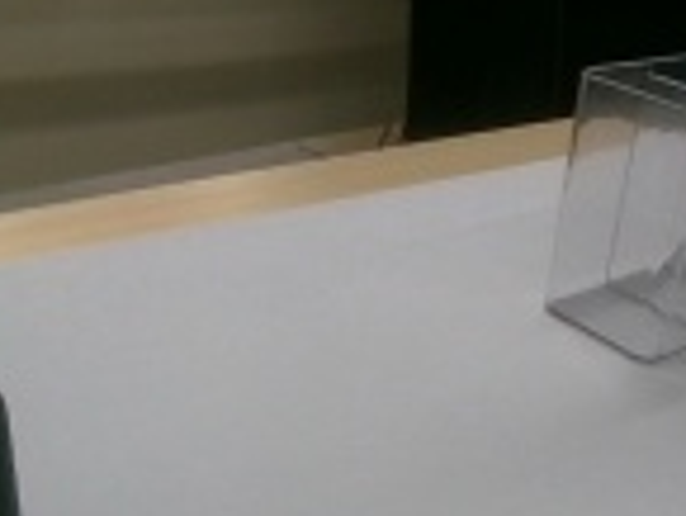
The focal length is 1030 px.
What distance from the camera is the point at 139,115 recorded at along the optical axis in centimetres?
167.8

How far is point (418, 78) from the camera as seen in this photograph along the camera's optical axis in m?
1.544

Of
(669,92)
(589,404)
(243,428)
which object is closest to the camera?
(243,428)

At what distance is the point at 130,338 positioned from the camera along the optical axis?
38.5 centimetres

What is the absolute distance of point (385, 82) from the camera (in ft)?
6.332

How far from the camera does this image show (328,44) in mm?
1823

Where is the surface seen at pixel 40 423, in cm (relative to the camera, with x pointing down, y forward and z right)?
(5.4, 33.3, -9.7)

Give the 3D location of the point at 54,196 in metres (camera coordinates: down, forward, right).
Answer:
(-0.092, 1.656, -0.450)

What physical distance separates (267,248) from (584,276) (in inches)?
5.61

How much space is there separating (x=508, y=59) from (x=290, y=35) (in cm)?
52.6

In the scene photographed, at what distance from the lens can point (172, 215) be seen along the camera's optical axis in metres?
0.549

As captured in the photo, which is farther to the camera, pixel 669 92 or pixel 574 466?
pixel 669 92

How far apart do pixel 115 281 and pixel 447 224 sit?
0.542 feet

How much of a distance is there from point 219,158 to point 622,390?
1467mm

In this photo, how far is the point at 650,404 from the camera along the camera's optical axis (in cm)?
36.4

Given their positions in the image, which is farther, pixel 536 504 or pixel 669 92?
pixel 669 92

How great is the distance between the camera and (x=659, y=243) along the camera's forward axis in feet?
1.238

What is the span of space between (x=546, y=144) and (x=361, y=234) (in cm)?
24.2

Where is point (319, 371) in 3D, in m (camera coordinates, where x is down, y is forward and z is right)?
(0.042, 0.371, -0.008)

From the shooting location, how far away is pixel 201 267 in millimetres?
444

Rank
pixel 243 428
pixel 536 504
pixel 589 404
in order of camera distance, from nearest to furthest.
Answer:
pixel 536 504, pixel 243 428, pixel 589 404

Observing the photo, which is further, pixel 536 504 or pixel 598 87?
pixel 598 87

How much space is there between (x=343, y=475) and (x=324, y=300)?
0.119 meters
